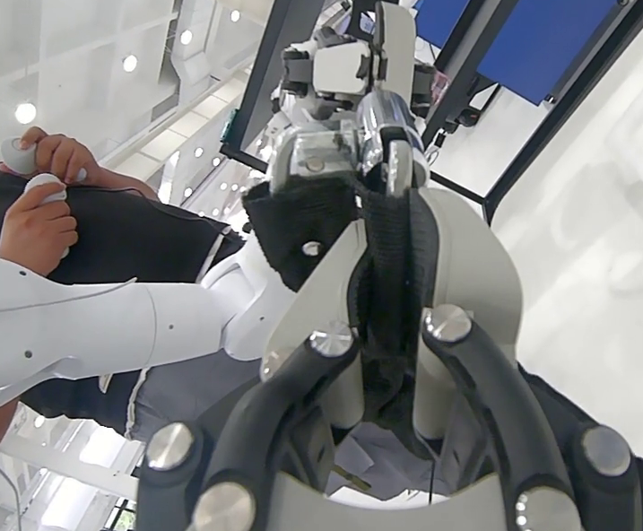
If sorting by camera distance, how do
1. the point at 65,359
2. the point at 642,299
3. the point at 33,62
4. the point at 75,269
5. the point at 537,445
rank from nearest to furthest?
the point at 537,445, the point at 642,299, the point at 65,359, the point at 75,269, the point at 33,62

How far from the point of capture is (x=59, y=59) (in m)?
4.51

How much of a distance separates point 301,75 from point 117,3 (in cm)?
563.5

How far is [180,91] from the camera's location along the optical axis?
5352mm

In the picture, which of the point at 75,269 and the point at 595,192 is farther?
the point at 75,269

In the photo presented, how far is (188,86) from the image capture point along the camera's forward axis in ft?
17.48

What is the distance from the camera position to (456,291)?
9.4cm

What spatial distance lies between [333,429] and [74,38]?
5632mm

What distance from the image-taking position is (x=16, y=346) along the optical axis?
385mm

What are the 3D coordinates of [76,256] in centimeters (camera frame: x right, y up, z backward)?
(-34.8, 1.5, -68.1)

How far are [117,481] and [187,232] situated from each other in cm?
500.0

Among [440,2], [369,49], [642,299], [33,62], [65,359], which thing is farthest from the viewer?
[33,62]

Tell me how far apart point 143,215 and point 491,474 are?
743mm

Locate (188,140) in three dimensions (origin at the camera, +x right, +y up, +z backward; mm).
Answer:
(-1542, 1443, -5191)

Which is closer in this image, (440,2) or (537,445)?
(537,445)

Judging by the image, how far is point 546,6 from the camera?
3.809 ft

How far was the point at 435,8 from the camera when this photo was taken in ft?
4.55

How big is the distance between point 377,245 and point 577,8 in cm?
149.7

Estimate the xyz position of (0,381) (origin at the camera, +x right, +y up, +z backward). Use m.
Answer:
(-0.247, -0.089, -0.380)

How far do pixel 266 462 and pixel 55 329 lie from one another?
39.4 centimetres

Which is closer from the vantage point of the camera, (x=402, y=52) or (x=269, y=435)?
(x=269, y=435)

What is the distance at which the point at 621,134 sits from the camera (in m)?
0.36

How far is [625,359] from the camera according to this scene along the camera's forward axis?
32.2cm
